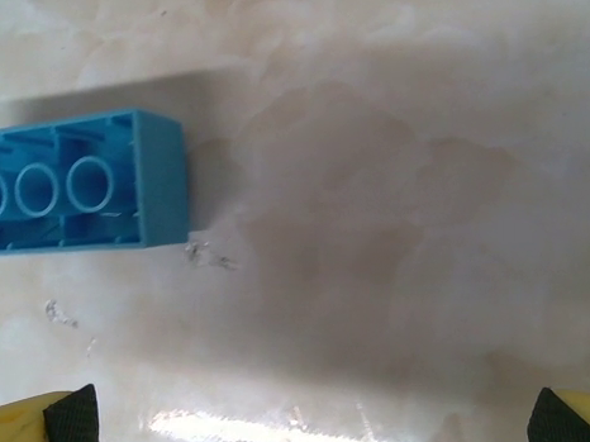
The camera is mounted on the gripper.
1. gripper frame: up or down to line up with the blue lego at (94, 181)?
up
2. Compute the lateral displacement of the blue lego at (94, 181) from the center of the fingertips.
2.1 in to the left
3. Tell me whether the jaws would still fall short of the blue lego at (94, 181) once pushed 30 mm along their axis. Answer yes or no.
yes
